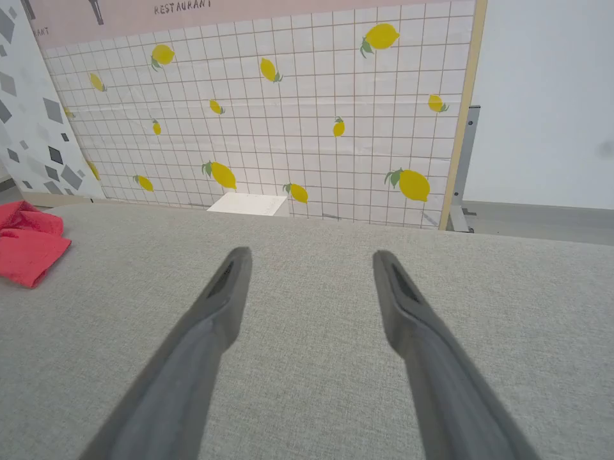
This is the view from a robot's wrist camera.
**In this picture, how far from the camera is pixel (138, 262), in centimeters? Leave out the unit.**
36.2

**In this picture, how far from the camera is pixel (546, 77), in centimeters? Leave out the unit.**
79.7

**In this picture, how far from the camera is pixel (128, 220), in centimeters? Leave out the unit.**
46.7

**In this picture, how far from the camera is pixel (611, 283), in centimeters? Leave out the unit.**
29.3

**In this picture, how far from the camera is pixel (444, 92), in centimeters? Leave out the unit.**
71.9

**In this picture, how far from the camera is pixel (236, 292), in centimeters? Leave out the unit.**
9.2

